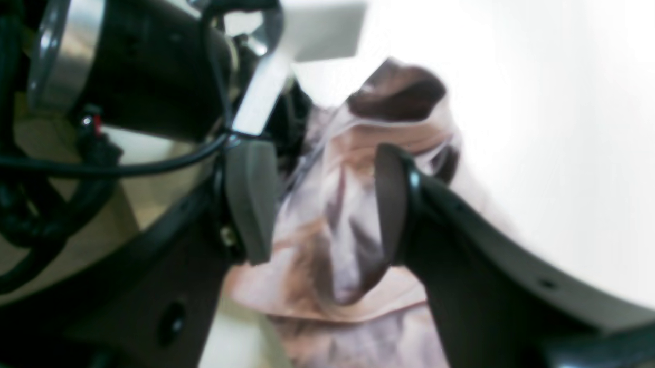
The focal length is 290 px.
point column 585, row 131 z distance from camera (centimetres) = 23.4
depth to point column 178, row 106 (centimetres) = 11.6
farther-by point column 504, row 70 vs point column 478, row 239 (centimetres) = 16.5
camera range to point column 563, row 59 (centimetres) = 23.3
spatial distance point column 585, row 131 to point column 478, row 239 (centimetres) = 25.0
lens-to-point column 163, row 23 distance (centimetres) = 10.4
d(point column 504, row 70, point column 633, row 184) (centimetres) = 14.3
